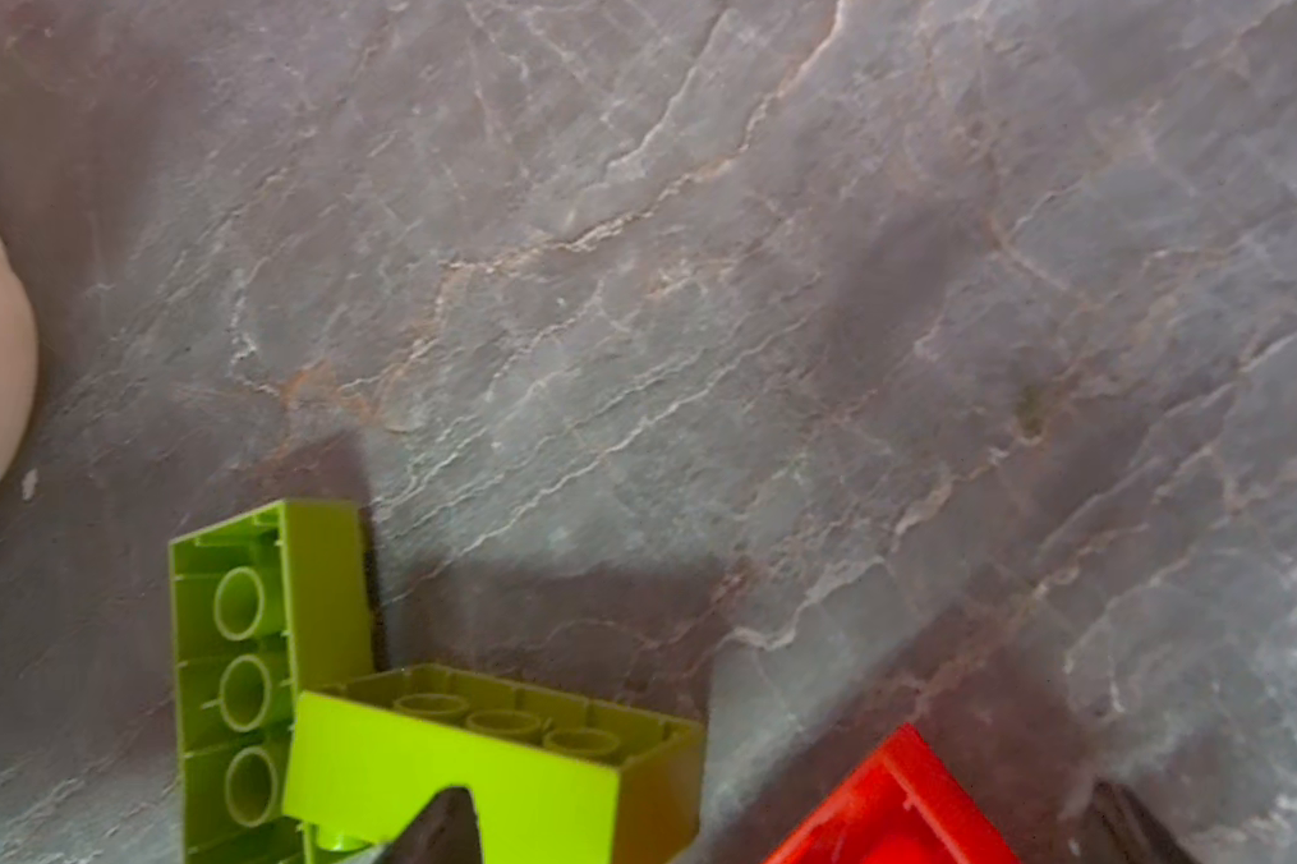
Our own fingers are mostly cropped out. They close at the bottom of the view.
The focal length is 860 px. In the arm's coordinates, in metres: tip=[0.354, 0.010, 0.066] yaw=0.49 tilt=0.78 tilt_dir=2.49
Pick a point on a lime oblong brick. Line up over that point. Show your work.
Lime oblong brick: at (580, 771)
Where the gripper would land: (844, 775)
Error right in the picture: about -0.038 m
Error up in the picture: about 0.000 m
Picture right, in the arm's axes = (cos(yaw), sin(yaw)) = (cos(0.49), sin(0.49)) = (0.882, 0.471)
Picture up, in the arm's axes = (-sin(yaw), cos(yaw)) = (-0.471, 0.882)
Move = error right * picture right + error up * picture up = -0.038 * (0.882, 0.471) + 0.000 * (-0.471, 0.882) = (-0.034, -0.018) m
Goal = tip + move = (0.354, 0.010) + (-0.034, -0.018) = (0.320, -0.008) m
Length of the move = sqrt((-0.034)^2 + (-0.018)^2) = 0.038 m
Lined up before moving (within 0.02 m)? 0.038 >= 0.02, so no
